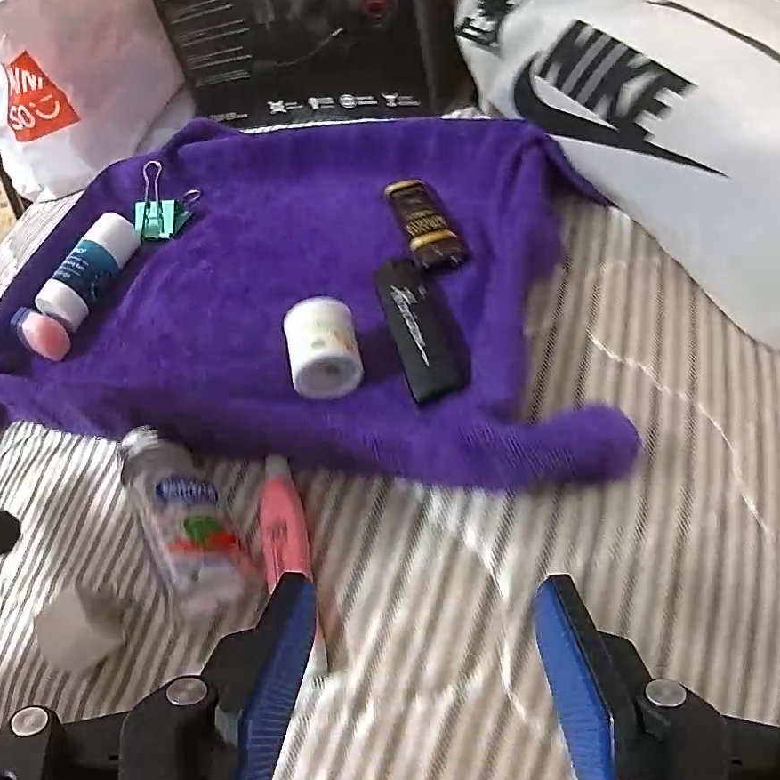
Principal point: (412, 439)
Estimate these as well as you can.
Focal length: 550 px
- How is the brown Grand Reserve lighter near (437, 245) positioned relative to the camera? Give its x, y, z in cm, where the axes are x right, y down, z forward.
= (0.5, -9.7, 25.2)
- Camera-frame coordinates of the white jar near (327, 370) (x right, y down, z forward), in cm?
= (-3.9, -3.0, 21.3)
